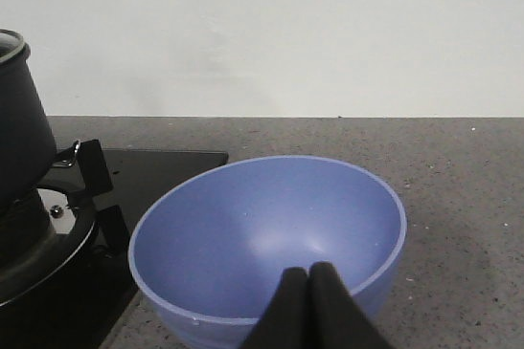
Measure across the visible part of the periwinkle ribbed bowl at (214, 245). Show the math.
True span ≈ 14.0 cm
Edges: (140, 289), (403, 209)
Span in pixels = sqrt((403 - 140)^2 + (289 - 209)^2) = 275 px
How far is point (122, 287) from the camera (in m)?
0.324
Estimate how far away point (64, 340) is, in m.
0.285
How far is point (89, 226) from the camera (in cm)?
37.7
